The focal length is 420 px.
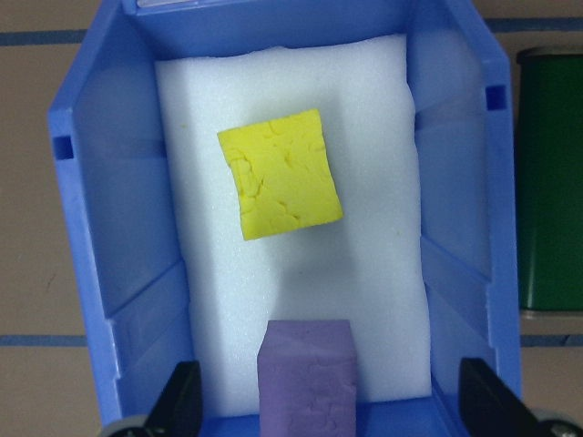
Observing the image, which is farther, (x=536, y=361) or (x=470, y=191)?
(x=536, y=361)

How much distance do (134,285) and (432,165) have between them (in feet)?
0.617

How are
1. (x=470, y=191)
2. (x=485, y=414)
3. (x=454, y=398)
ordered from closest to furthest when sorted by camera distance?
1. (x=485, y=414)
2. (x=470, y=191)
3. (x=454, y=398)

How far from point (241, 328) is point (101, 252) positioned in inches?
5.27

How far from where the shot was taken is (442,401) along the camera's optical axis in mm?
292

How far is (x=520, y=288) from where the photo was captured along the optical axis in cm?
26.3

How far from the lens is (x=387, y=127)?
0.285 meters

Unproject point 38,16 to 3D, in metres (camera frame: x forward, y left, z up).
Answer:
(0.315, 0.192, 0.152)

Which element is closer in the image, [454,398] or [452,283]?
[452,283]

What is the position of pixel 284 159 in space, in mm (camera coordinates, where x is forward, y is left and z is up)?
(232, 6, 33)

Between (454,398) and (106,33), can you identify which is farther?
(454,398)

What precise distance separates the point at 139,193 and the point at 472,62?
19.0 centimetres

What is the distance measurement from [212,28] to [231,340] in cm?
21.3

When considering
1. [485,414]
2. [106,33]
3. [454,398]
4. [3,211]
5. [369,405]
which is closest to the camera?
[485,414]

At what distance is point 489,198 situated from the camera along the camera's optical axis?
18.6 centimetres

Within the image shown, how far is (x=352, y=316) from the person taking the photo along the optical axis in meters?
0.303

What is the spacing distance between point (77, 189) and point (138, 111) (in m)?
0.084

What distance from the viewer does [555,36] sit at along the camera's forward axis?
30.3 centimetres

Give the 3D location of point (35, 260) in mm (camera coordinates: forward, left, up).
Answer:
(344, 212, -34)

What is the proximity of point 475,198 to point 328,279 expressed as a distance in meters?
0.129

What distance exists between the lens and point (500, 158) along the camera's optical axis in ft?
0.599

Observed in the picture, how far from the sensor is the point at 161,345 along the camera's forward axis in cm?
25.5

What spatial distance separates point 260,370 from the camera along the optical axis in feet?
0.817
